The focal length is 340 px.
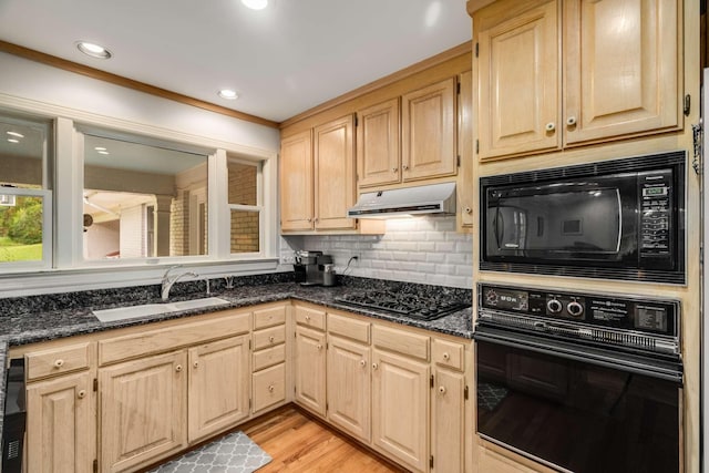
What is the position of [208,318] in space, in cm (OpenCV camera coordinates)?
(-100, 56, 235)

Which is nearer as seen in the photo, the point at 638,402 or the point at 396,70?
the point at 638,402

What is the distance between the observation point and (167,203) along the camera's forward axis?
2.90 meters

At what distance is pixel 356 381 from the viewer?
229 centimetres

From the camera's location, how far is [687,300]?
119 centimetres

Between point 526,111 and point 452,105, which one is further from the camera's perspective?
point 452,105

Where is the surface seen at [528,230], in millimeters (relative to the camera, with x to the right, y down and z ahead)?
(782, -25, 1538)

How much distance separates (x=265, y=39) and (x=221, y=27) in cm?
24

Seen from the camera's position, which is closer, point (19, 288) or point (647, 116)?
point (647, 116)

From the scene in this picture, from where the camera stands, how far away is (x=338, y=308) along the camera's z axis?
238cm

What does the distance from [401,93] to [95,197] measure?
235 cm

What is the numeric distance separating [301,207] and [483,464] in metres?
2.36

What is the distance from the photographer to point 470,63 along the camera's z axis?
2066 mm

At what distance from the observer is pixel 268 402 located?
2.67m

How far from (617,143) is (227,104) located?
2782 mm

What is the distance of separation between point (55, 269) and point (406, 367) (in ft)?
7.62

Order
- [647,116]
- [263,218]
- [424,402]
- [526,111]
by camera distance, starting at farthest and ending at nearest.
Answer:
[263,218] > [424,402] > [526,111] > [647,116]

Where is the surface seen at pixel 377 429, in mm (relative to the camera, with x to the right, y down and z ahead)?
(144, 1221, 2172)

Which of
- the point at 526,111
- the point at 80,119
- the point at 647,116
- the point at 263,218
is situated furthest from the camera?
the point at 263,218

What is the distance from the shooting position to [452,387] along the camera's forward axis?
1808 mm

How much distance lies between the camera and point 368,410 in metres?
2.22

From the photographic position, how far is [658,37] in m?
1.22

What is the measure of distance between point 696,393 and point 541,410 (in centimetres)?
53
